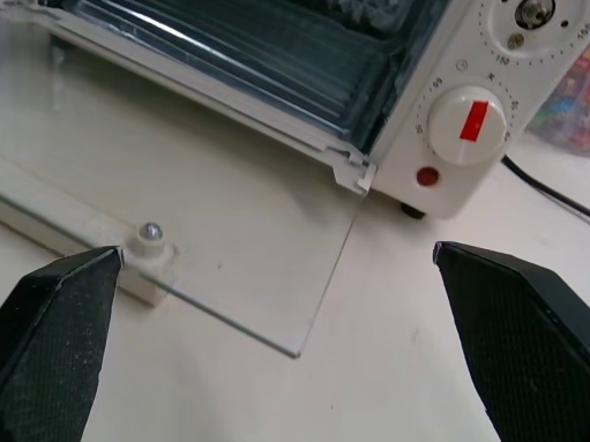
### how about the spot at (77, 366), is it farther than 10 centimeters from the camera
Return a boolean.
false

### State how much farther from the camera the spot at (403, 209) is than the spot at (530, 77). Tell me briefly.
Roughly 6.4 centimeters.

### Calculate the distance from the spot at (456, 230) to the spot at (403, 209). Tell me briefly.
About 3.6 centimeters, straight-line.

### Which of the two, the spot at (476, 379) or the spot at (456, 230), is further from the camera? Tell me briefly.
The spot at (456, 230), I'd say.

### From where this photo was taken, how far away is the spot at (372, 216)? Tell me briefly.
Roughly 27.9 centimeters.

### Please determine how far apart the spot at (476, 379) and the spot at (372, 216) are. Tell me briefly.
Around 19.6 centimeters.

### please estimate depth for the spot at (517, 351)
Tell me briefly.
Approximately 7.5 centimeters.

